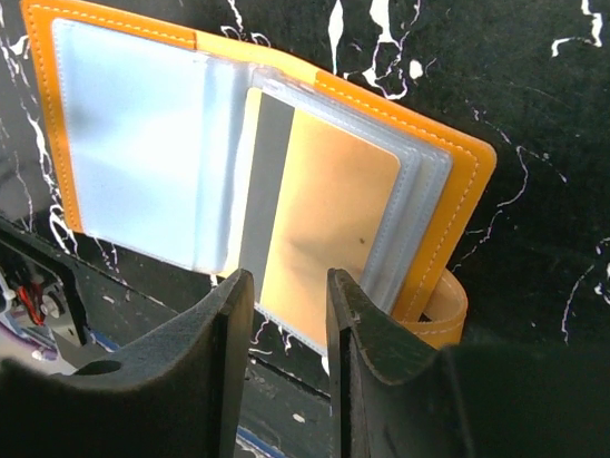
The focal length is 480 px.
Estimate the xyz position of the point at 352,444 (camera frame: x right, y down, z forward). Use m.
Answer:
(0.008, 0.038, 0.085)

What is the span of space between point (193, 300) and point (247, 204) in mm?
95

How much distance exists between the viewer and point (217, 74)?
0.492 ft

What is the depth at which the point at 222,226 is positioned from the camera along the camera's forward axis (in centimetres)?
18.6

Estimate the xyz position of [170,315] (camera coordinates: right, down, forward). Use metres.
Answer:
(-0.075, 0.049, 0.273)

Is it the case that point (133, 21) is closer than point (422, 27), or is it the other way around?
point (422, 27)

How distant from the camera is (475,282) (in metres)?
0.15

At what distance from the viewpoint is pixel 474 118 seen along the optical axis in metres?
0.13

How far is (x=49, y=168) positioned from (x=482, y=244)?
0.800ft

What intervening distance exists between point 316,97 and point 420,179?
1.54 inches

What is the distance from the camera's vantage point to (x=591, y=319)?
0.13 metres

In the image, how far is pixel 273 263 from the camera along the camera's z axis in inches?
7.08

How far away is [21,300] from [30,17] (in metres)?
0.28

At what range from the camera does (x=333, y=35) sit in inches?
5.48

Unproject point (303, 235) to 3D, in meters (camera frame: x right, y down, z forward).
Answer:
(0.000, 0.002, 0.164)

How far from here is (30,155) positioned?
0.932 feet

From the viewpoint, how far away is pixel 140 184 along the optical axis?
0.18 metres

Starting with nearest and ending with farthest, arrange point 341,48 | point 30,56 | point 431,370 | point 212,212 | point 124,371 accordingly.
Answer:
point 431,370 → point 124,371 → point 341,48 → point 212,212 → point 30,56

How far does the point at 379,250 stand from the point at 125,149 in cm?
9.8

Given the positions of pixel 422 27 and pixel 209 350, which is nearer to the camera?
pixel 209 350

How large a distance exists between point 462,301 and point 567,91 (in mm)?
63

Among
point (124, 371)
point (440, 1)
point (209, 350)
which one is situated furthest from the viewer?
point (440, 1)
